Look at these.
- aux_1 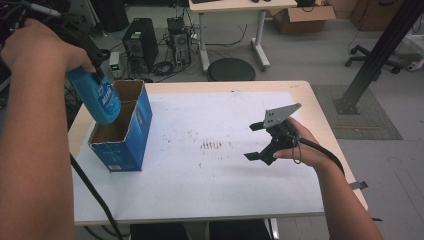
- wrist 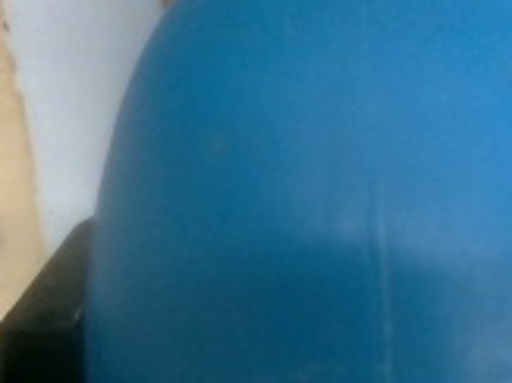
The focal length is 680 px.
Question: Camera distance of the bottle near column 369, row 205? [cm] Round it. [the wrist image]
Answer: 6 cm.

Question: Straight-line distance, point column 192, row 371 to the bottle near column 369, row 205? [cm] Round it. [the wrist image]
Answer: 2 cm.

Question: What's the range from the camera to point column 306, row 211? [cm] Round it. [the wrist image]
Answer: 6 cm.

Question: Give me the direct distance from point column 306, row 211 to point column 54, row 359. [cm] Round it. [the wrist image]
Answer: 3 cm.

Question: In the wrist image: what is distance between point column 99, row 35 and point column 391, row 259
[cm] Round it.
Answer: 38 cm.

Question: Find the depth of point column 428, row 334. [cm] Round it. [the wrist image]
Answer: 6 cm.

